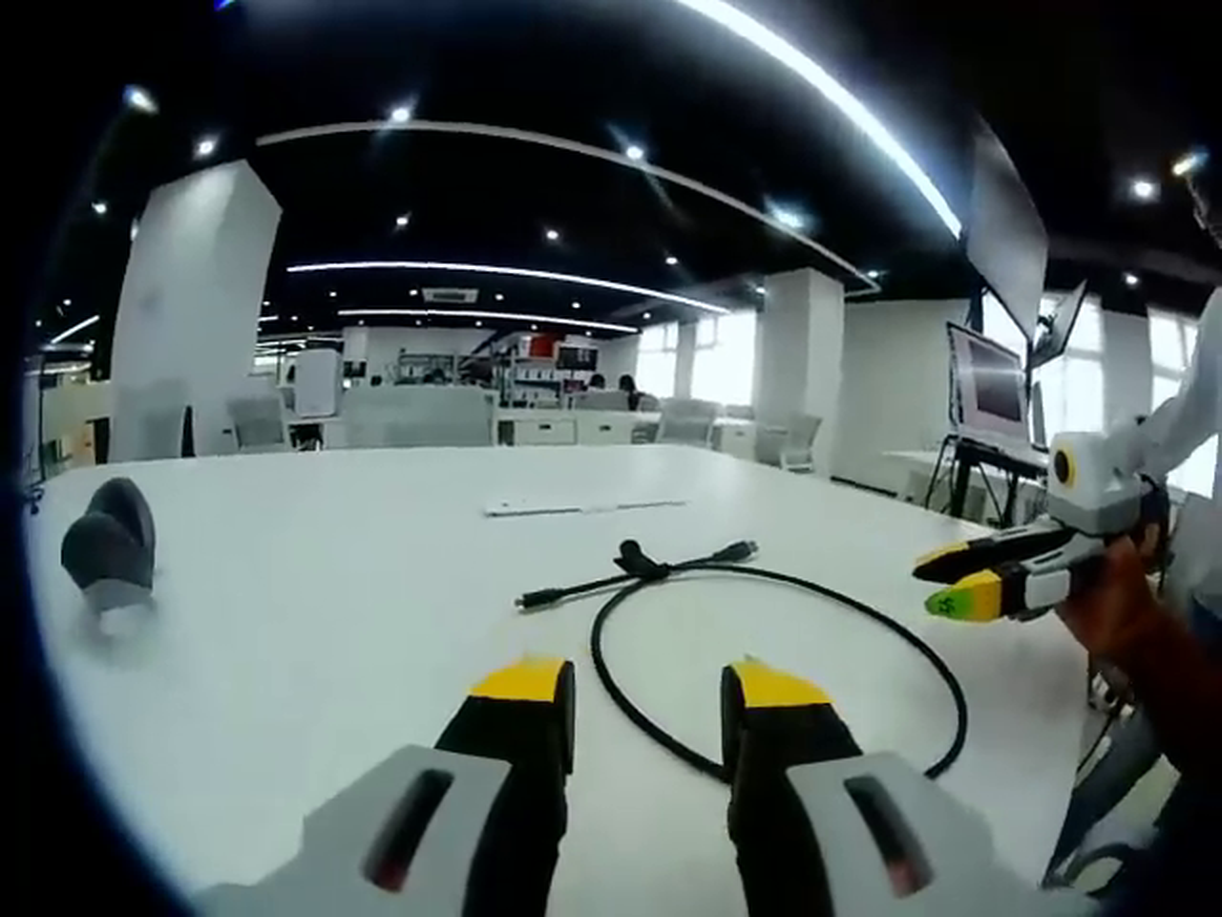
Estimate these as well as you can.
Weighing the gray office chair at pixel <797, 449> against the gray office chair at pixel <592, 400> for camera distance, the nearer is the gray office chair at pixel <797, 449>.
